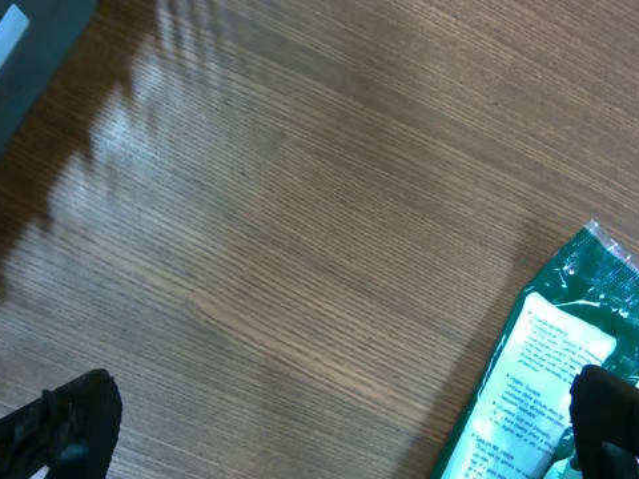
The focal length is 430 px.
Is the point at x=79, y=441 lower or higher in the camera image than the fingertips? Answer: lower
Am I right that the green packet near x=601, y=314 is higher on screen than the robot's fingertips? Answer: yes
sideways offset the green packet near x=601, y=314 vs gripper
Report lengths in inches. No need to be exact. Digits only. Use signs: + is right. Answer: +5
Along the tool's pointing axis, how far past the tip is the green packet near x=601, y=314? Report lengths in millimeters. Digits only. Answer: 115
